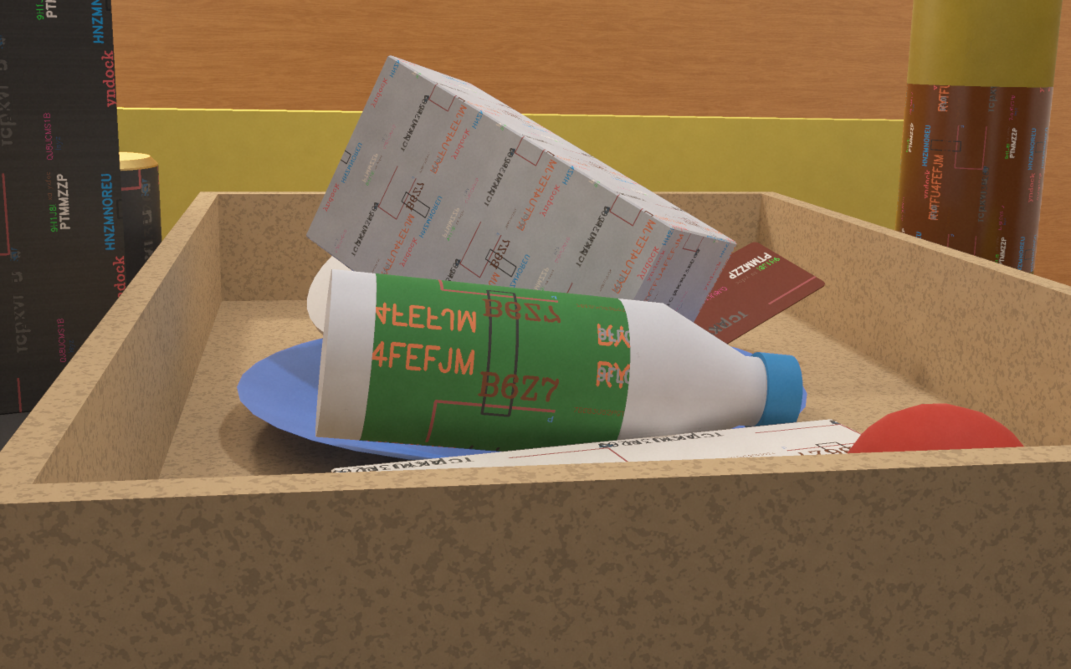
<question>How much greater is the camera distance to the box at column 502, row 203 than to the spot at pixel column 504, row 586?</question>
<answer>24.6 cm.</answer>
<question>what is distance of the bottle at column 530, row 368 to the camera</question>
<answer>42.8 cm.</answer>
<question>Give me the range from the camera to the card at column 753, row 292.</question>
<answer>69.0 cm.</answer>
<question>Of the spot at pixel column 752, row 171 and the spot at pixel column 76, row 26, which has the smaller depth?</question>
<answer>The spot at pixel column 76, row 26.</answer>
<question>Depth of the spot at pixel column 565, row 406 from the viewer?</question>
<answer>43.3 cm.</answer>
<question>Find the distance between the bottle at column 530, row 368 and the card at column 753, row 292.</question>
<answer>29.0 cm.</answer>
